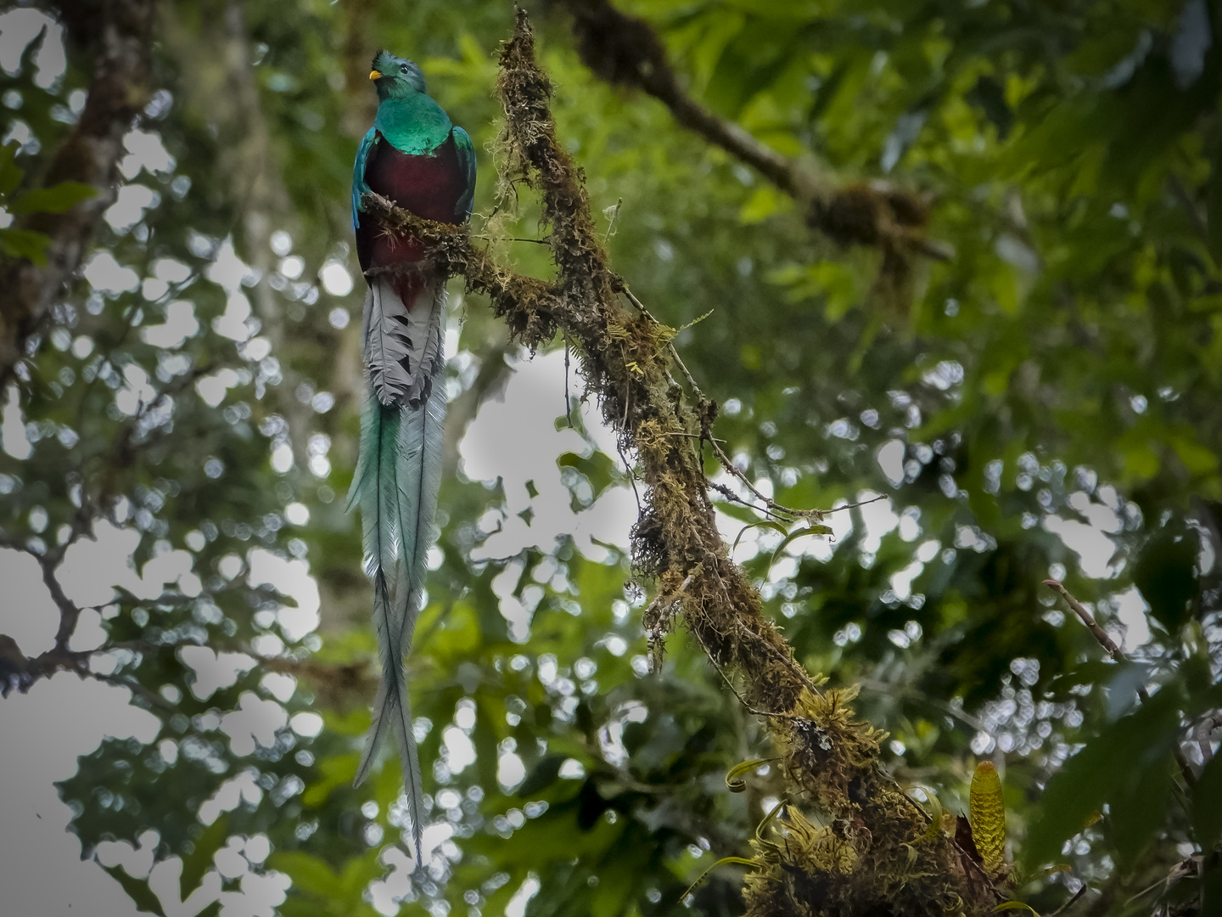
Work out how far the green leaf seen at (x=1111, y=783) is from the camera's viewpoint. 1.00 meters
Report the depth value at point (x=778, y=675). 1.14 meters
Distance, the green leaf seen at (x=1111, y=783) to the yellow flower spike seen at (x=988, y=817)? 0.19 meters
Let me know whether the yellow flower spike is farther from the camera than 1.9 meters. no
